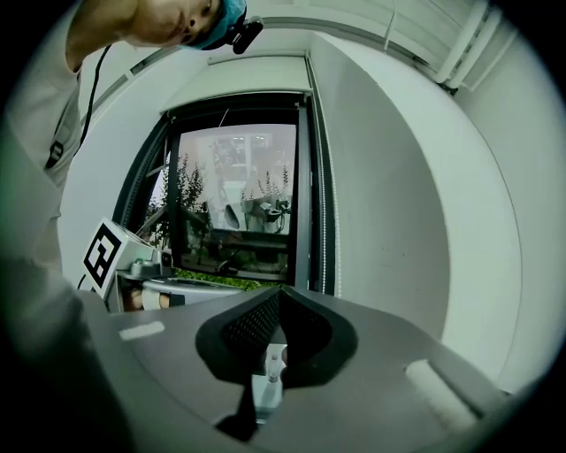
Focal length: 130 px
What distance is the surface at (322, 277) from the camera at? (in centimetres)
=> approximately 26.3 cm
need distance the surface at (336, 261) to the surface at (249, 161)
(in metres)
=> approximately 0.532 m
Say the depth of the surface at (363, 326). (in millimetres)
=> approximately 47 mm
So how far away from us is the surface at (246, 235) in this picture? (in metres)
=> approximately 0.581 m
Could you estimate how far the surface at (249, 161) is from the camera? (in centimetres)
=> approximately 55.7 cm
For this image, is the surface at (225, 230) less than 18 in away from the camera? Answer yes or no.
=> no
